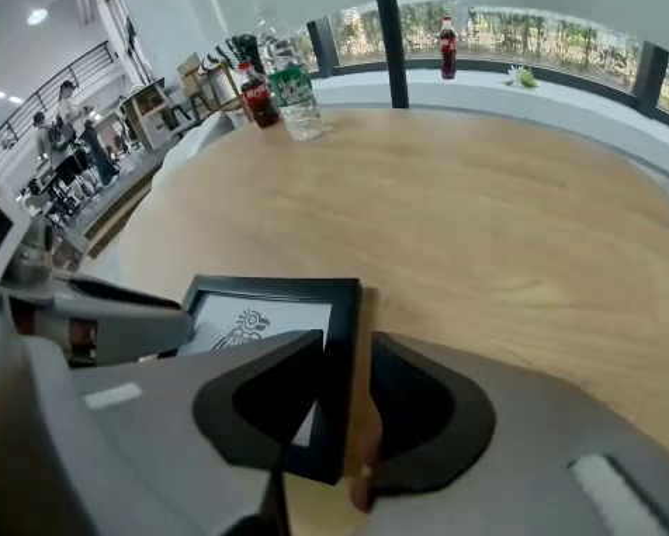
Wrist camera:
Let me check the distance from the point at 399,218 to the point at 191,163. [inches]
About 21.7 inches
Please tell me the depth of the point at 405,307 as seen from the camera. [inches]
About 5.1 inches
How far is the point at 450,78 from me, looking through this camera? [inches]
About 20.8 inches
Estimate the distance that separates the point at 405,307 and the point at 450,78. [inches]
About 36.4 inches
